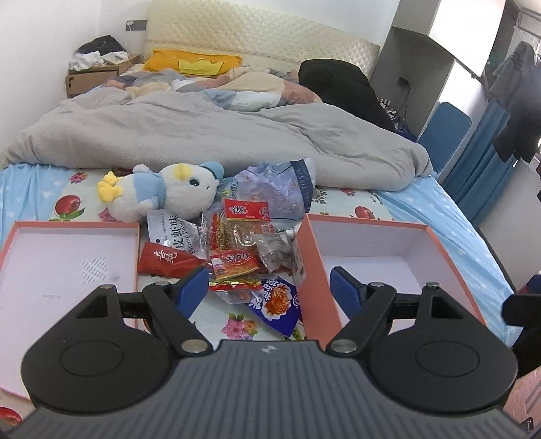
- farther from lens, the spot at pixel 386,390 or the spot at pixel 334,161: the spot at pixel 334,161
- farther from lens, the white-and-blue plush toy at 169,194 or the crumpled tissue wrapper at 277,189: the crumpled tissue wrapper
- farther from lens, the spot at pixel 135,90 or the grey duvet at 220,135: the spot at pixel 135,90
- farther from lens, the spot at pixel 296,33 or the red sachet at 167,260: the spot at pixel 296,33
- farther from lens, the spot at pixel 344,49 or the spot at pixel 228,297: the spot at pixel 344,49
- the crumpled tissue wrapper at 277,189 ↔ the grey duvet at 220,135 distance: 27.5 centimeters
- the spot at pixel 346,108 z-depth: 113.9 centimeters
